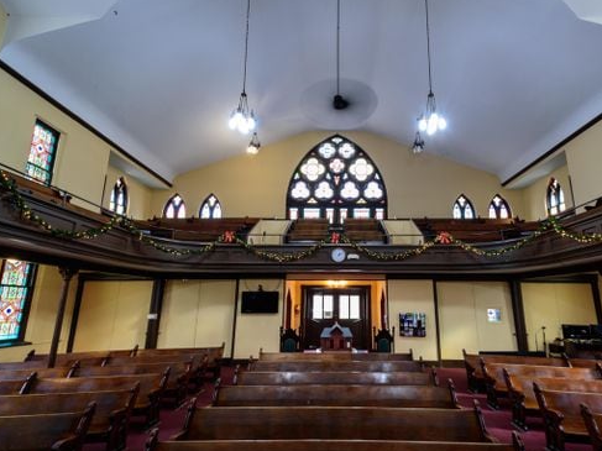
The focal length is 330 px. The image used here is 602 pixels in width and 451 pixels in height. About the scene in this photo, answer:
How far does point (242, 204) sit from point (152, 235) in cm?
490

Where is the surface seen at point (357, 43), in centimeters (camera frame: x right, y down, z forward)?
(161, -496, 894)

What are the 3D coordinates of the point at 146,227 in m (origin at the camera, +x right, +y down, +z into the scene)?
(-3.84, 0.07, 8.85)

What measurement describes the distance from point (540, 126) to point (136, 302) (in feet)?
41.3

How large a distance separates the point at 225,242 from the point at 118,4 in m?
5.24

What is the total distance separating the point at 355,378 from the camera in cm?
415

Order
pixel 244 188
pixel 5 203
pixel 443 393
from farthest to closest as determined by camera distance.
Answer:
pixel 244 188
pixel 5 203
pixel 443 393

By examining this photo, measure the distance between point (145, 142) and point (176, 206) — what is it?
3.04 m

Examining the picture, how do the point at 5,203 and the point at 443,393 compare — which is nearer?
the point at 443,393

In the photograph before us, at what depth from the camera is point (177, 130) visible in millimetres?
10700

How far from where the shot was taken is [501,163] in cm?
1108

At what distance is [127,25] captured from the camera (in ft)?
23.7

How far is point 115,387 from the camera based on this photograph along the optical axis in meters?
4.42

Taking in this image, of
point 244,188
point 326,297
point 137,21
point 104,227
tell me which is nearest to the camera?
point 104,227

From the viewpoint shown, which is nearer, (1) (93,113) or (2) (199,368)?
(2) (199,368)

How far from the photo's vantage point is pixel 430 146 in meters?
12.0

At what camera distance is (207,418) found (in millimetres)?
2686

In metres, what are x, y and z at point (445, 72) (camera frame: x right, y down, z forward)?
(3.89, -4.07, 8.41)

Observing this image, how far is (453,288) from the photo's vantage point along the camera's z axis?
9157 mm

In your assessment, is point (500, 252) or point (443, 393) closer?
point (443, 393)

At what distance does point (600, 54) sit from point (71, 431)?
34.1 feet

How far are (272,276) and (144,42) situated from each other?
20.7 feet

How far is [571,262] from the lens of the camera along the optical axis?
19.0ft
